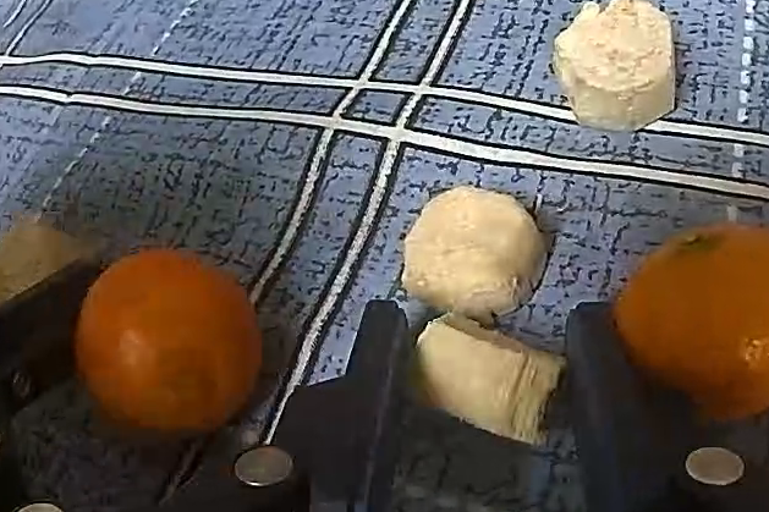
> Gust hitting the pale cylindrical chunk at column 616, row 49 on its centre-facing side: would it move right or left in the photo?
Right.
> Moving sideways, through which edge could the pale cylindrical chunk leave the frame only after the longer trip: right or left?
Left.
